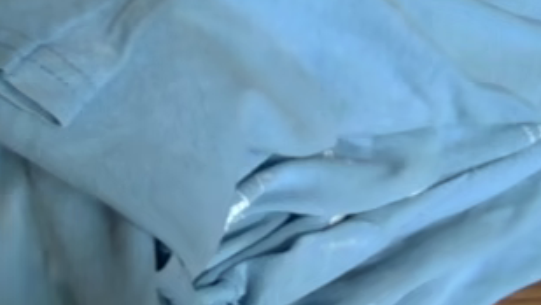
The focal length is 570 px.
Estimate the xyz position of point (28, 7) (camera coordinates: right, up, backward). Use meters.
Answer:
(-0.082, 0.049, -0.187)

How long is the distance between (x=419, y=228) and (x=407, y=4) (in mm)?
108

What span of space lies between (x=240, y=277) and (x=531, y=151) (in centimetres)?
18.7

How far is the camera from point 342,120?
0.249 meters

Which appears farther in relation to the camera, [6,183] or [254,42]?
[254,42]

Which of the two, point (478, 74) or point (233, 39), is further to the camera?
point (478, 74)

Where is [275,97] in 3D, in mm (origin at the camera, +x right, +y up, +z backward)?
(1, 21, -223)

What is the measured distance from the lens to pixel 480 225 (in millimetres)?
314

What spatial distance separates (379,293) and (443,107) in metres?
0.096

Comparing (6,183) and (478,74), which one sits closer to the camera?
(6,183)

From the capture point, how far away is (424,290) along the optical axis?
0.296 meters

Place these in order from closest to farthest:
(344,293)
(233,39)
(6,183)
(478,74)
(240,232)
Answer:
(6,183)
(233,39)
(240,232)
(344,293)
(478,74)

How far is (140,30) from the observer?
0.199m

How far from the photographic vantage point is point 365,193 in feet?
0.856

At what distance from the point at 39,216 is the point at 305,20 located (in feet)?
0.421

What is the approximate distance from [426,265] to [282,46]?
0.139m

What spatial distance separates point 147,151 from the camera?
19.6 centimetres

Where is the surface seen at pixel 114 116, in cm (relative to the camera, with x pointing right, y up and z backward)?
(-5.4, 1.2, -19.2)

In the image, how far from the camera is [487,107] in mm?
305

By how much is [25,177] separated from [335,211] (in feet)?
0.430

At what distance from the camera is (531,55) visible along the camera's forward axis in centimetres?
31.9

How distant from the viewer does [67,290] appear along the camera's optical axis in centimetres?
19.5

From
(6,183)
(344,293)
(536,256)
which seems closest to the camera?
(6,183)
